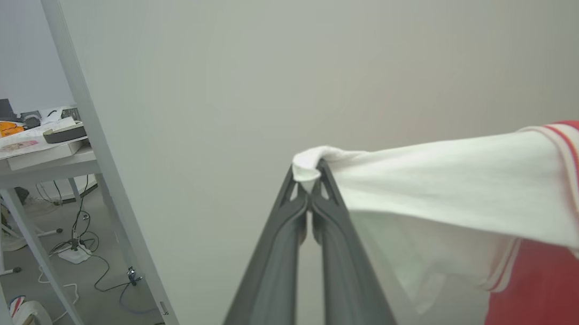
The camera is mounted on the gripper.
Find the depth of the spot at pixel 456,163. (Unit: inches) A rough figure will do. The depth is 5 in.
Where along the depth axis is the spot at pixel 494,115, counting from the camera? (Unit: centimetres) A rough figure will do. 38 cm, roughly.
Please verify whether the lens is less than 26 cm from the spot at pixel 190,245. Nope
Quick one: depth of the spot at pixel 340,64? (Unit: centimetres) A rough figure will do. The spot at pixel 340,64 sits about 35 cm away.
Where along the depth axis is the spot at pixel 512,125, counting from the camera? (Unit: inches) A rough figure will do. Around 15 in.
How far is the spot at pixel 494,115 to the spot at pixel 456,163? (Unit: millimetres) roughly 339 mm
